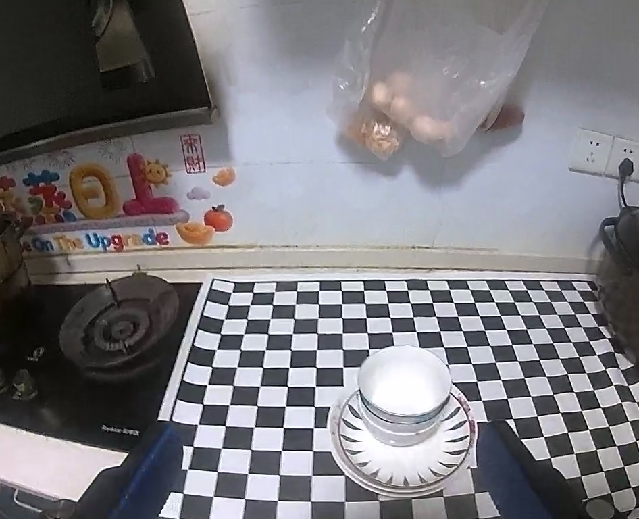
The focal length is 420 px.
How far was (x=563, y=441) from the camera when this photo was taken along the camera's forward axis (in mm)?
510

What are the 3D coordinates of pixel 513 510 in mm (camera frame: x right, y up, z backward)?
(50, -62, -82)

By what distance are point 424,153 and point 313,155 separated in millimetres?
207

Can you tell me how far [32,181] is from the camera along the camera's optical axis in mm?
802

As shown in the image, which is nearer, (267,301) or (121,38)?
(121,38)

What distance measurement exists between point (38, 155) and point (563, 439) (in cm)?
114.5

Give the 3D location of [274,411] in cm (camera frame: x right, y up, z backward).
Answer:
(-7.0, -23.0, -59.9)

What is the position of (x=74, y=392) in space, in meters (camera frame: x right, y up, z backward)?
(-0.443, -0.226, -0.619)

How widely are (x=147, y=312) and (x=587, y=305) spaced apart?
0.918 m

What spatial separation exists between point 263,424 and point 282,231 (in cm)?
42.0

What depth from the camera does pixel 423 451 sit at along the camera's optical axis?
19.77 inches

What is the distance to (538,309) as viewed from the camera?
0.759m

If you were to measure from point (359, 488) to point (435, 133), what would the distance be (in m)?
0.542

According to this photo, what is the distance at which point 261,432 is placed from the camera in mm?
569

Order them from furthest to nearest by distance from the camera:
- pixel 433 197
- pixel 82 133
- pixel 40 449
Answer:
pixel 433 197
pixel 82 133
pixel 40 449

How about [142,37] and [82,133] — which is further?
[82,133]

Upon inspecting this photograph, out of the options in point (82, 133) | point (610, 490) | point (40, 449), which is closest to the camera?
point (610, 490)

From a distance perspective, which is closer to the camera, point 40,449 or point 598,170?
point 40,449

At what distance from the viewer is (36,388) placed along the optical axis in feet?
2.021

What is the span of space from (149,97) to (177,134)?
0.461ft

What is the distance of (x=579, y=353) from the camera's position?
65.3cm

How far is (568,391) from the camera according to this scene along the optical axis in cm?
58.7

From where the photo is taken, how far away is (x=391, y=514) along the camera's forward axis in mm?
453
